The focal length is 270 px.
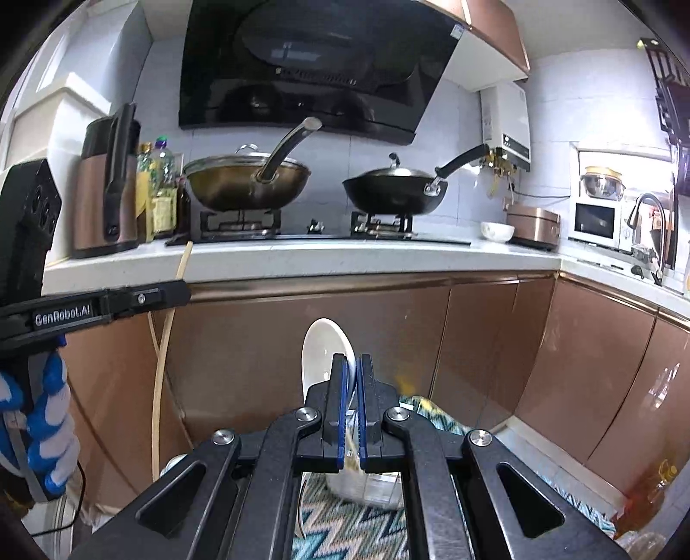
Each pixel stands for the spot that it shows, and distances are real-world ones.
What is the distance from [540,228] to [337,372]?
1.394 metres

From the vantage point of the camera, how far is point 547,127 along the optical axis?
1044 mm

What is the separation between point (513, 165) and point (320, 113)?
1172mm

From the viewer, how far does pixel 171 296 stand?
0.148 metres

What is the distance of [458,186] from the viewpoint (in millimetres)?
1178

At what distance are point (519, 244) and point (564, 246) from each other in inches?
13.02

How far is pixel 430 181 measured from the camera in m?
0.622

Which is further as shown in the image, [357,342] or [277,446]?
[357,342]

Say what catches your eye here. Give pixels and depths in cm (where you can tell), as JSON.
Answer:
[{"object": "white bowl", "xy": [497, 231], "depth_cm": 110.4}, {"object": "zigzag mat", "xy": [354, 532]}, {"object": "clear container", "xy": [367, 487]}, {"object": "white ceramic spoon", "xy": [324, 349]}, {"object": "rice cooker", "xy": [535, 226], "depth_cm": 107.2}, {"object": "black wok", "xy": [395, 190], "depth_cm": 65.3}]

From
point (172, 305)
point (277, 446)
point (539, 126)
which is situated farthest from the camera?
point (539, 126)

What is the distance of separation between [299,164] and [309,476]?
618 mm

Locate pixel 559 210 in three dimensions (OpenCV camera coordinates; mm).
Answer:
(1191, -470, 1120)

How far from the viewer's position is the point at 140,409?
344 mm

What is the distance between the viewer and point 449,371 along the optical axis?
2.063ft

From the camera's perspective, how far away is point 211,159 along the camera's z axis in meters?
0.441

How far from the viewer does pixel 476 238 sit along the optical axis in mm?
1299

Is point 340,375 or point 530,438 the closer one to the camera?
point 340,375

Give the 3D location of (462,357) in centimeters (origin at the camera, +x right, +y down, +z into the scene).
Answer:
(28.8, 16.8, 63.5)
